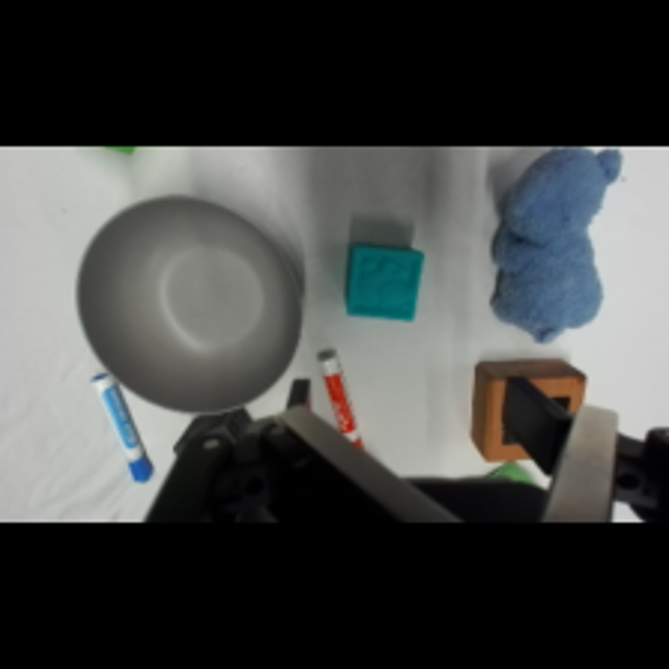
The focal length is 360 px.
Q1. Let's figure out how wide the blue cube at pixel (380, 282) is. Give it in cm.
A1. 5.5 cm

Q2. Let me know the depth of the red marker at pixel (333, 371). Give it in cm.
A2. 34.5 cm

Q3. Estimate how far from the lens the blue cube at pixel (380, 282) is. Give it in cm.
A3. 28.7 cm

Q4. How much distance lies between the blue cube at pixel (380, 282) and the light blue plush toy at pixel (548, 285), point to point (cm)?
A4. 13.7 cm

